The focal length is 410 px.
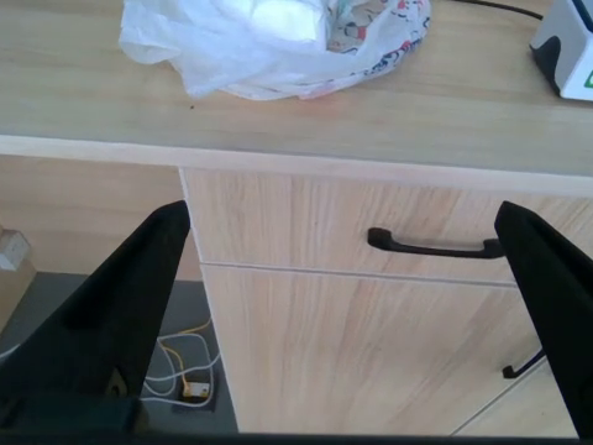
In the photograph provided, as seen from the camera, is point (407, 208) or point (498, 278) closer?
point (407, 208)

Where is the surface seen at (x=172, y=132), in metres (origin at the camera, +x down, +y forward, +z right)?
(-0.065, 0.304, -0.091)

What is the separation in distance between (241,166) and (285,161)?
3.2 centimetres

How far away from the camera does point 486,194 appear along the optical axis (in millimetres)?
305

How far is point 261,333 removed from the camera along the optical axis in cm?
50.3

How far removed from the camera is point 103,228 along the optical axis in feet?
3.646

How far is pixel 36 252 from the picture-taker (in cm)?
120.2

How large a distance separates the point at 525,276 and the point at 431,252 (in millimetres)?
238

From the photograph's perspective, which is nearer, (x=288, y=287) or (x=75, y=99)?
(x=75, y=99)

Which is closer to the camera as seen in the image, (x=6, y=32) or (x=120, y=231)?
(x=6, y=32)

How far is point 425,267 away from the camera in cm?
38.3

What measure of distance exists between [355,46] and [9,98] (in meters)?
0.274

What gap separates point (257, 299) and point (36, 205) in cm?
87.9

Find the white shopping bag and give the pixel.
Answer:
(279, 45)

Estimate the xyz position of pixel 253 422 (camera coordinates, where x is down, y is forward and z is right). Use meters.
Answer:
(0.390, 0.792, -0.083)

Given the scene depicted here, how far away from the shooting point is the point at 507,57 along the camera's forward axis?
0.422m

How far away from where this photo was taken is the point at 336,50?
0.330 metres

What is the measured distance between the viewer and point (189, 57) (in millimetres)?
265
